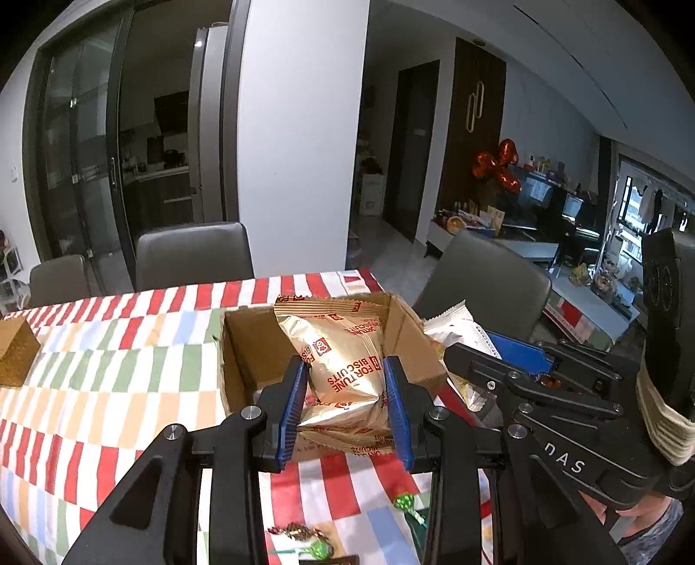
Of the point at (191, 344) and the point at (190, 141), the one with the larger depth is the point at (190, 141).
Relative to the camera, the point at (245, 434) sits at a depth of 0.067 m.
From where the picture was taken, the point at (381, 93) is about 2.929 m away.
